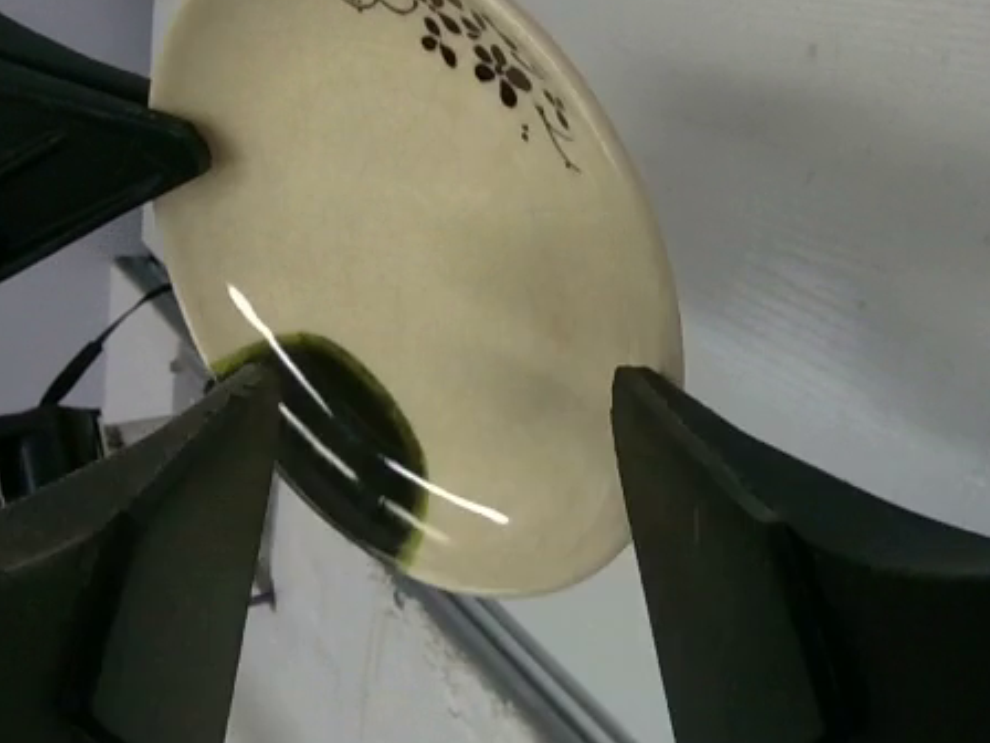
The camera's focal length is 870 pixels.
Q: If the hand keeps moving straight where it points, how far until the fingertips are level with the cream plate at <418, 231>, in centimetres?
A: 4.7
